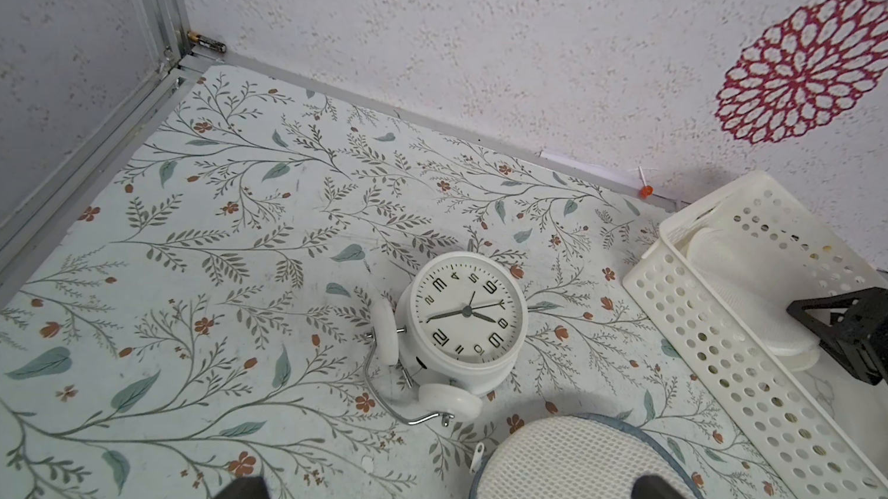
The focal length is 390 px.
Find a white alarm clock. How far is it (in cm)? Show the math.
Location: (453, 333)
Opposite edges: (406, 378), (511, 277)
Size in pixels = √((511 − 406)² + (378 − 277)²) = 146 px
Physical size ≈ 11.7 cm
Distance from the camera = focal length × physical size / size in pixels = 390 × 11.7 / 146 = 31.3 cm
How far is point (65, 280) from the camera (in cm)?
29.6
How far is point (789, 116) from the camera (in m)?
0.49
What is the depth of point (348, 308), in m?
0.34
